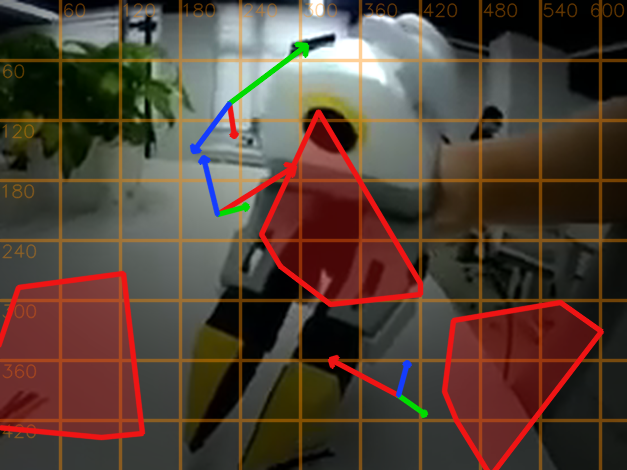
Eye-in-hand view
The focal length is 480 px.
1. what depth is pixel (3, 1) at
431 cm
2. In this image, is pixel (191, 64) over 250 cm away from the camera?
Yes
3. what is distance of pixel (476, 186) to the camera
27 cm
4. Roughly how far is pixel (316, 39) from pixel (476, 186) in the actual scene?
314 cm
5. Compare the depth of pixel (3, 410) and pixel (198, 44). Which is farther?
Pixel (198, 44)
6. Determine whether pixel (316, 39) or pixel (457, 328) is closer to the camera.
Pixel (457, 328)
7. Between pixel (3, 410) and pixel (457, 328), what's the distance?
40 cm
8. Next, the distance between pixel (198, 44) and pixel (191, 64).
29 cm
